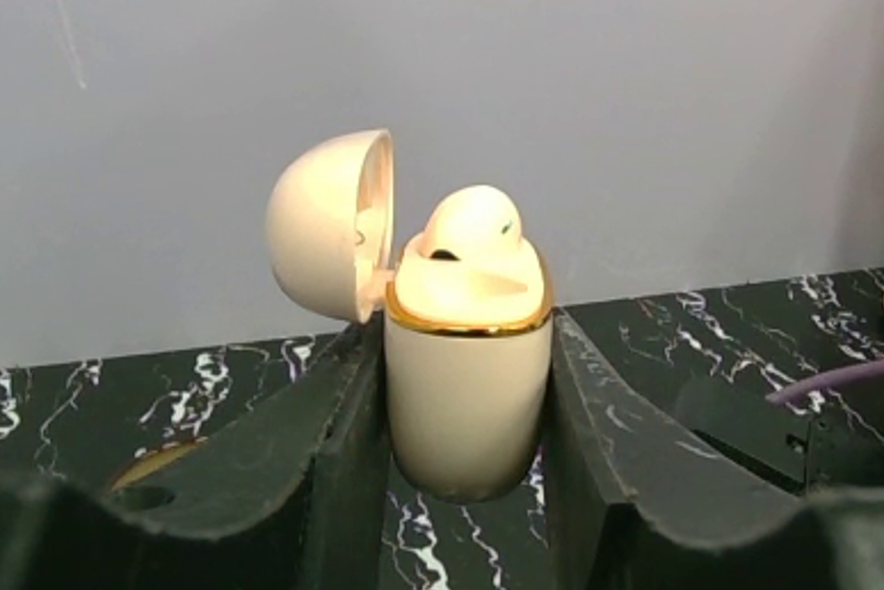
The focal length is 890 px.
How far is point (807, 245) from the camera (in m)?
0.91
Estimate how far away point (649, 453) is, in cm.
8.7
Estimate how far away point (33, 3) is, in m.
0.61
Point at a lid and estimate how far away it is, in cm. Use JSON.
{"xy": [327, 222], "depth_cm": 11.2}
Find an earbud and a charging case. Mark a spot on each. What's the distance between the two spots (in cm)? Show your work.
Earbud: at (476, 222), depth ≈ 11.9 cm
Charging case: at (469, 319), depth ≈ 11.0 cm
Gap in the image plane ≈ 1.2 cm
Depth gap = 11.9 - 11.0 = 0.9 cm
Distance = √(gap in the image plane² + depth gap²) = √(1.2² + 0.9²) = 1.5 cm
